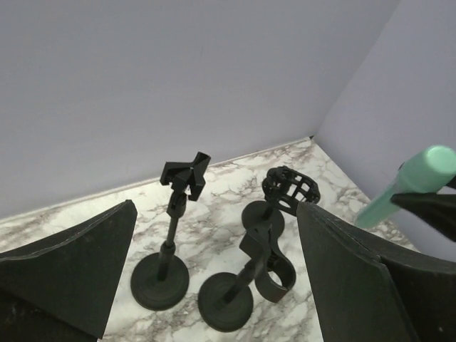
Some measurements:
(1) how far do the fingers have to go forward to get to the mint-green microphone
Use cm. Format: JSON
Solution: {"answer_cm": 10.2}
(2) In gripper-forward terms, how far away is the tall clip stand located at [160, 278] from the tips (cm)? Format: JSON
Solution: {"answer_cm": 10.0}
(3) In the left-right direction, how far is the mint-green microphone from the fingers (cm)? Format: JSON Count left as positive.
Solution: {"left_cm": -21.0}
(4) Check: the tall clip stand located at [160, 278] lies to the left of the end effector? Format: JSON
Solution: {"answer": true}
